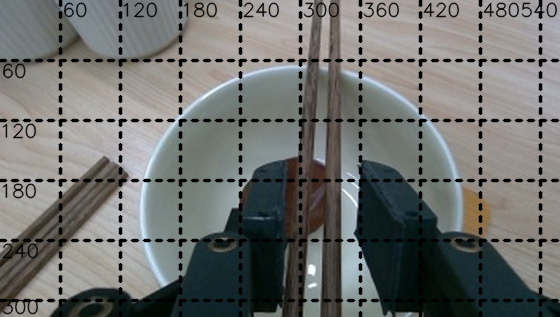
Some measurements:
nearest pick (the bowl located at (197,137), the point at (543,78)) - the bowl located at (197,137)
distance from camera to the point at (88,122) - 9.6 inches
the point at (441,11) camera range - 11.1 inches
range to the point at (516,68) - 9.6 inches
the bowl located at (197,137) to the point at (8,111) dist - 7.4 inches
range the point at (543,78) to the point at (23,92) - 15.0 inches
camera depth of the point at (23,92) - 10.4 inches
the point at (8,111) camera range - 10.1 inches
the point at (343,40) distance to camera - 10.7 inches
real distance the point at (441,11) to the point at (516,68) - 3.1 inches
